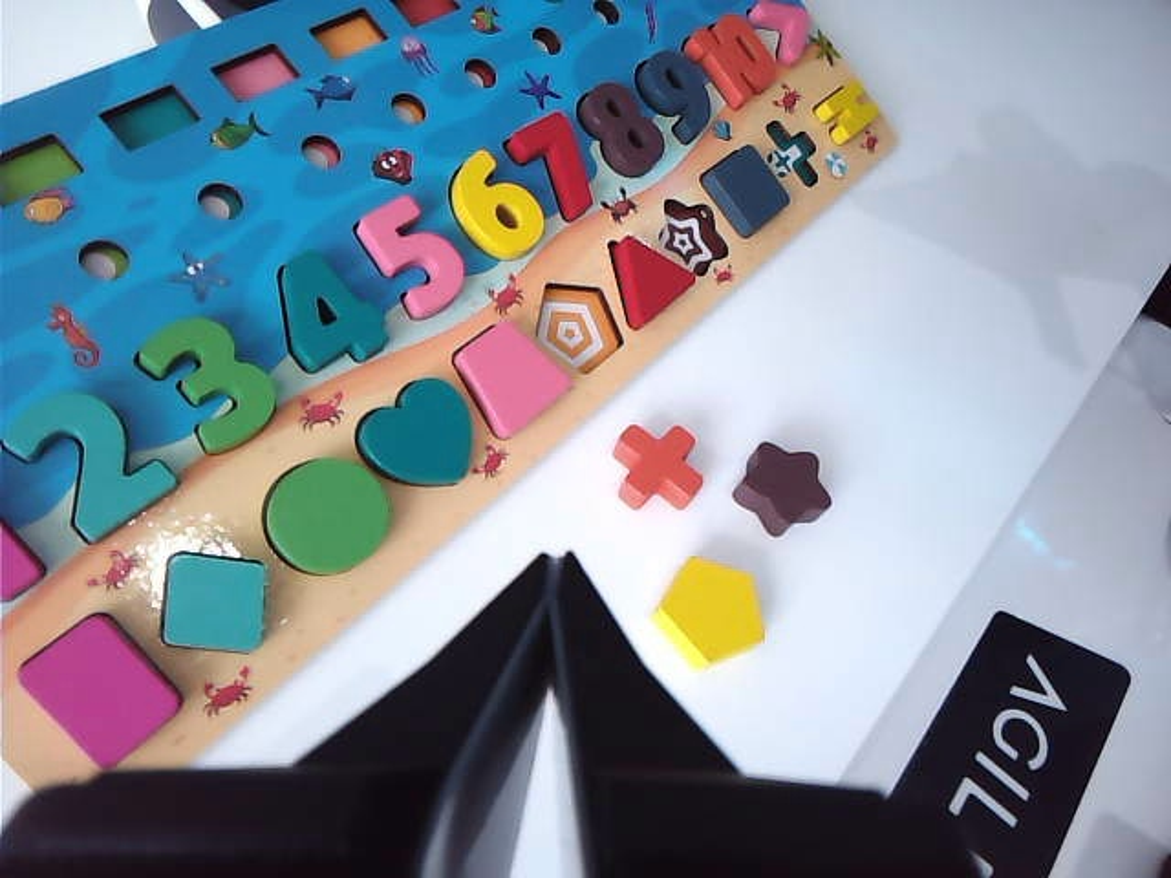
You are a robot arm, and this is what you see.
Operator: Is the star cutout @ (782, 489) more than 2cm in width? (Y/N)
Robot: Y
